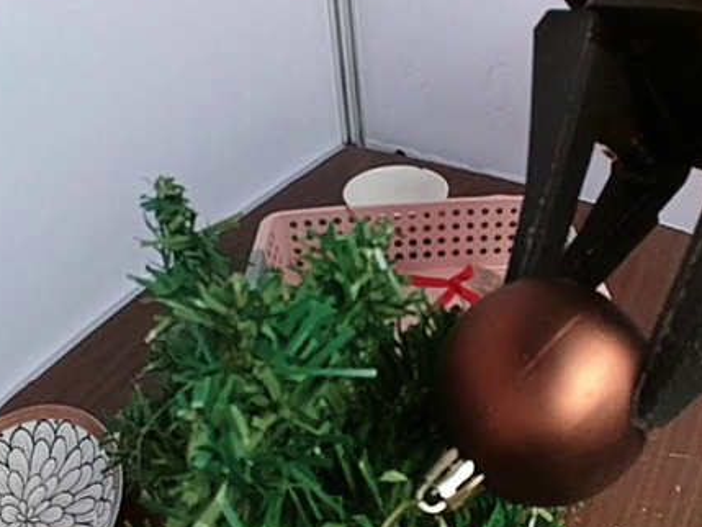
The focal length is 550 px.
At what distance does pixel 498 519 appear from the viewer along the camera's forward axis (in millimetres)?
131

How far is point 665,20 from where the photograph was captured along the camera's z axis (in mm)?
97

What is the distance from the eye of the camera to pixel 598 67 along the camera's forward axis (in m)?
0.11

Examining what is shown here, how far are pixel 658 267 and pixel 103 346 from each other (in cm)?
61.9

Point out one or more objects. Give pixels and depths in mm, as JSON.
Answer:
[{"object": "tree", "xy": [270, 445], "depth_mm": 106}, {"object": "ball", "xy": [540, 391], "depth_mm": 91}, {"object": "flower-patterned bowl", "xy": [22, 514], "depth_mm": 368}]

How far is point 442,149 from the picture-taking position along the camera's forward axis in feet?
2.78

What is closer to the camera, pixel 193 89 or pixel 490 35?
pixel 193 89

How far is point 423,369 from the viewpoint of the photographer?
0.14m

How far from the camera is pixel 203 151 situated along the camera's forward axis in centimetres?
69.0

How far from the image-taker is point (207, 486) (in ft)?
0.29

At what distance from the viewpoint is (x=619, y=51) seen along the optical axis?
0.375 ft

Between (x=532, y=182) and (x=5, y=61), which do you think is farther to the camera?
(x=5, y=61)

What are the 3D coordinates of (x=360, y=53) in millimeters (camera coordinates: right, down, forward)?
(13, -340, 848)

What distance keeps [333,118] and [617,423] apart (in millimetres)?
845

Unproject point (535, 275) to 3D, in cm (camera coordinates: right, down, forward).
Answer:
(4.1, 0.2, 11.8)

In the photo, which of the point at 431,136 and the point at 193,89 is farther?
the point at 431,136

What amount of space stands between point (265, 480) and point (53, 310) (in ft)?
1.82

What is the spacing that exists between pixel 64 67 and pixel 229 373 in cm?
53.4
